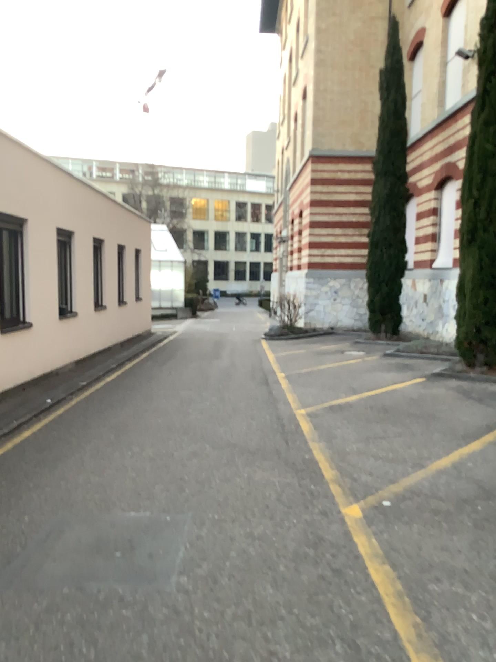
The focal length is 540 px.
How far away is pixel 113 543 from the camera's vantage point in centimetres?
349

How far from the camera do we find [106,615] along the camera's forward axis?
107 inches

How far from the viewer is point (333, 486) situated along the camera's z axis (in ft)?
14.3

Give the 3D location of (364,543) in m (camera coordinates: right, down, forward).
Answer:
(0.75, 1.40, 3.45)

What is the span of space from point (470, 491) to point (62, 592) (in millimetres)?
3058

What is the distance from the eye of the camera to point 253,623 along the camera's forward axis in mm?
2676

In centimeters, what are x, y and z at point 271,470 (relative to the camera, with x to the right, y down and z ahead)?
(21, 129, 476)

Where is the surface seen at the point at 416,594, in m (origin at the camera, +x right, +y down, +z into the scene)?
(0.90, 1.44, 2.88)

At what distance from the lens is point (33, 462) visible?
4859 millimetres

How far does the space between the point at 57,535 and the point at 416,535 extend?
7.80ft

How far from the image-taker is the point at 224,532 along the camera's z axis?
364 cm

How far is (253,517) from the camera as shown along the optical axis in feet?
12.7

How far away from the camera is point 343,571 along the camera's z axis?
3115 mm

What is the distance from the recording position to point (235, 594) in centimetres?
291
